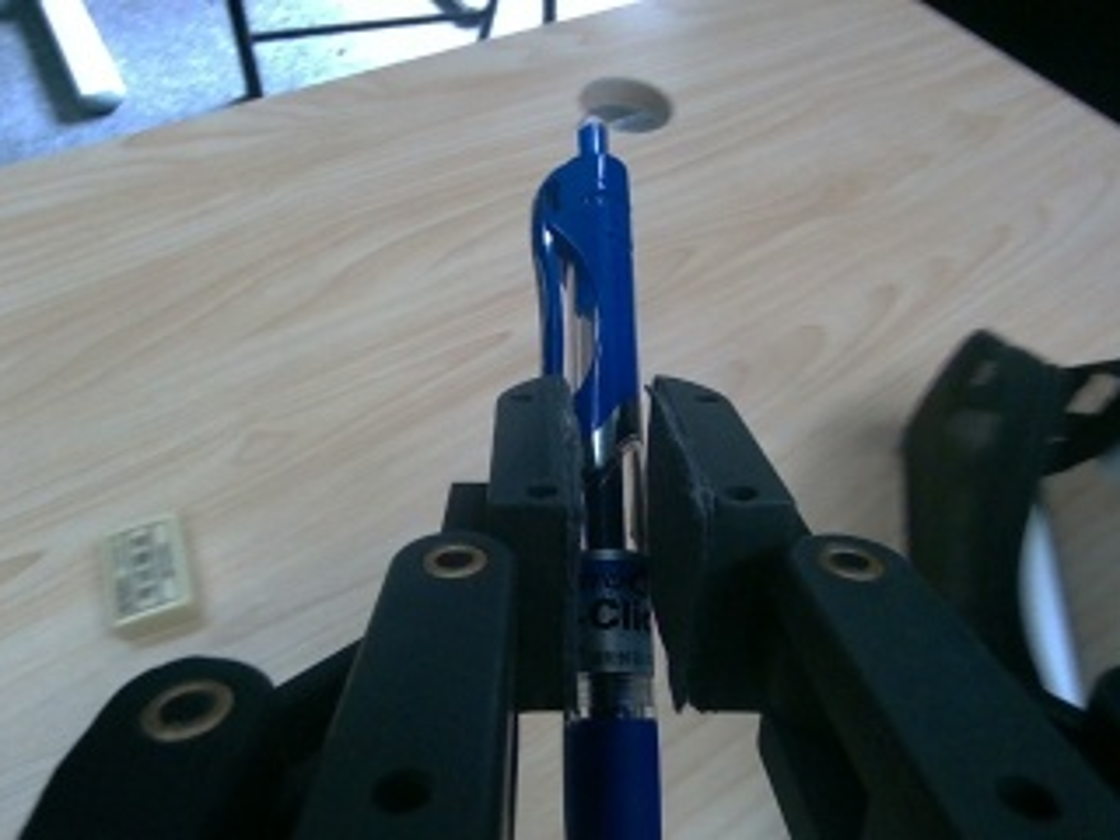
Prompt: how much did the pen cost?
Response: i can't tell the pen's price from a photo.

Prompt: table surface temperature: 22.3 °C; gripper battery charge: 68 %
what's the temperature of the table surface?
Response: 22.3 °C

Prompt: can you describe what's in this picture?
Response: a black two-jawed gripper is around a blue click pen above a light wood-grain table, with a small pale block on the left and a dark object with a strap-like part on the right.

Prompt: I'm curious how wide the small pale eraser-like block at [148, 572] is.
Response: 25mm

Prompt: Which is further off, the blue pen at [589, 316] or the small pale eraser-like block at [148, 572]?
Response: The small pale eraser-like block

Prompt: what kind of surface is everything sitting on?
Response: a light wood-grain tabletop

